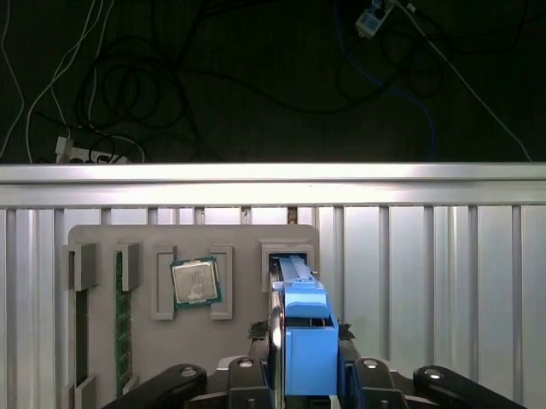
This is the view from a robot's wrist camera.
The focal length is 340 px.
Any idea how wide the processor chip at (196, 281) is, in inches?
1.4 in.
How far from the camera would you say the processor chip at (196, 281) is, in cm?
26.7 cm.
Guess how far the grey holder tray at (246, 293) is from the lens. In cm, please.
28.0 cm.
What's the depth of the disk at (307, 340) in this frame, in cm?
13.1 cm.
